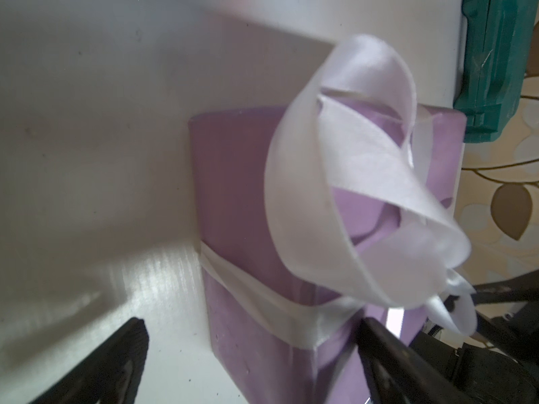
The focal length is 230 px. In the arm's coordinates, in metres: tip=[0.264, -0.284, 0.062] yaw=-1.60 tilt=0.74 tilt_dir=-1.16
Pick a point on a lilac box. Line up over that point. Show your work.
Lilac box: at (270, 371)
Spot straight below the gripper: (253, 329)
Offset right in the picture ~ 0.000 m
Offset up in the picture ~ -0.012 m
Picture right, in the arm's axes = (cos(yaw), sin(yaw)) = (cos(-1.60), sin(-1.60)) = (-0.029, -1.000)
Picture up, in the arm's axes = (-sin(yaw), cos(yaw)) = (1.000, -0.029)
Move = offset right * picture right + offset up * picture up = 0.000 * (-0.029, -1.000) + (-0.012) * (1.000, -0.029) = (-0.012, 0.000) m
Target = tip + move = (0.264, -0.284) + (-0.012, 0.000) = (0.252, -0.284) m
Distance to move = sqrt((-0.012)**2 + 0.000**2) = 0.012 m
Lined up before the move (within 0.02 m)? 0.012 < 0.02, so yes
